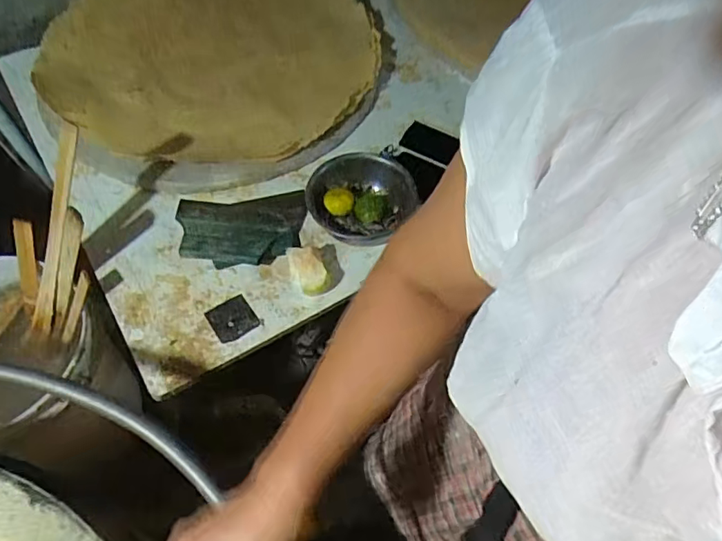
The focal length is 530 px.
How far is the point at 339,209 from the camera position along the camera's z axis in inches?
32.82

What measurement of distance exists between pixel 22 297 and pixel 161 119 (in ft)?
1.224

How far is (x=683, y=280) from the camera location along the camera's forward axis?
204mm

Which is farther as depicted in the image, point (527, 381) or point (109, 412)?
point (109, 412)

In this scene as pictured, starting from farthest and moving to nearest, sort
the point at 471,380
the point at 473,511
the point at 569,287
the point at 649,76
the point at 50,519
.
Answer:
1. the point at 473,511
2. the point at 50,519
3. the point at 471,380
4. the point at 569,287
5. the point at 649,76

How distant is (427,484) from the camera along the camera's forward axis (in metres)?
0.633

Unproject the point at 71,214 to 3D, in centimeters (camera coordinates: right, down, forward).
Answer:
(-38.9, -7.6, 71.6)

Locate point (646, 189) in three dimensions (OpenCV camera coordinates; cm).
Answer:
(11.0, -3.1, 20.5)

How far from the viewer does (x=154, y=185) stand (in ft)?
2.901

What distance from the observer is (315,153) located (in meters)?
0.916

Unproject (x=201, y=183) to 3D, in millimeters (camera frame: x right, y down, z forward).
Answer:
(-262, -143, 877)

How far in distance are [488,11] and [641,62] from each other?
1.107m

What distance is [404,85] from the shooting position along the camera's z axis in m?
1.026

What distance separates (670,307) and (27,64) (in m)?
1.159

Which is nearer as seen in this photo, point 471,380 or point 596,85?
point 596,85

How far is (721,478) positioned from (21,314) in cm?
90.8

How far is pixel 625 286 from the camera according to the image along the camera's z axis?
0.222m

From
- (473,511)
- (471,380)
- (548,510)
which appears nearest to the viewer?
(548,510)

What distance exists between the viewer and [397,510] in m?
0.724

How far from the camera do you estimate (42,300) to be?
32.11 inches

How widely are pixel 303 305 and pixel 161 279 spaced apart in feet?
0.727

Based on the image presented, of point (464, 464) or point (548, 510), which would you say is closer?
point (548, 510)

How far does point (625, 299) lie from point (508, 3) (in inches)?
46.33
